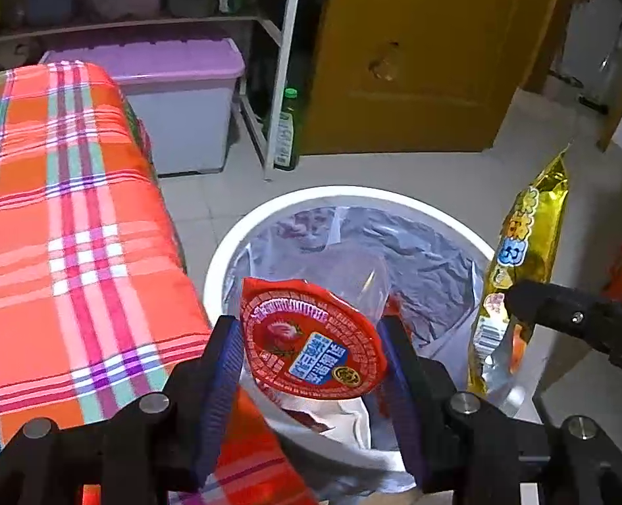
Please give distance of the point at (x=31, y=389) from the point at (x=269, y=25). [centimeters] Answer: 100.5 cm
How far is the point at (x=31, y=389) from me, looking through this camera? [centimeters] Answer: 14.1 cm
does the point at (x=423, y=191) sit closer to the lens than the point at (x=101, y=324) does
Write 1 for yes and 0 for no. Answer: 0
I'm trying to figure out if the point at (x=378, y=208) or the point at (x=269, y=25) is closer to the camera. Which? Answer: the point at (x=378, y=208)
